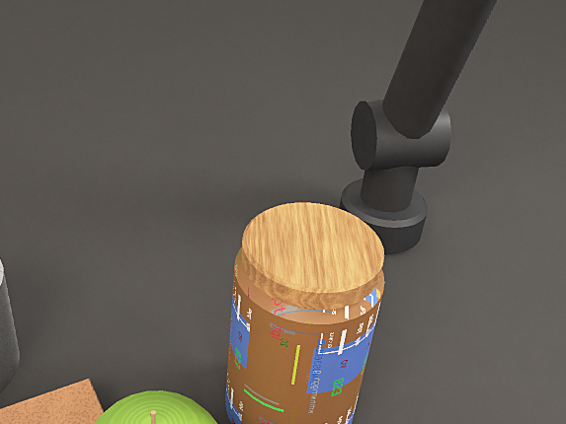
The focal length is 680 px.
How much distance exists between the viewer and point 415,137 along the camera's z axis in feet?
1.716

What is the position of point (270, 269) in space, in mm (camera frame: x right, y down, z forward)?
(-7, 29, 339)

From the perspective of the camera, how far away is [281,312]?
34.2 centimetres

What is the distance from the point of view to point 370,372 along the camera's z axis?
475 mm

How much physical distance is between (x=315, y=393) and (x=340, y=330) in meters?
0.048

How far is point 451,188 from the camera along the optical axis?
672mm

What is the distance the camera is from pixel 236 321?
0.374 metres

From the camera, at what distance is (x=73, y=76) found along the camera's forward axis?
80.2 cm

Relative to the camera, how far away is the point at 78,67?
0.823 meters

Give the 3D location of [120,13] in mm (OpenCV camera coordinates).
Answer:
(-240, -294, 982)

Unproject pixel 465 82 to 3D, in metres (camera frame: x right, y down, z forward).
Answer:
(0.229, -0.164, 0.877)

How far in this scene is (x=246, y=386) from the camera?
1.268 feet

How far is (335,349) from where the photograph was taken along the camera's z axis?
0.355 metres

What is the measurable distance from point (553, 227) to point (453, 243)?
102 mm
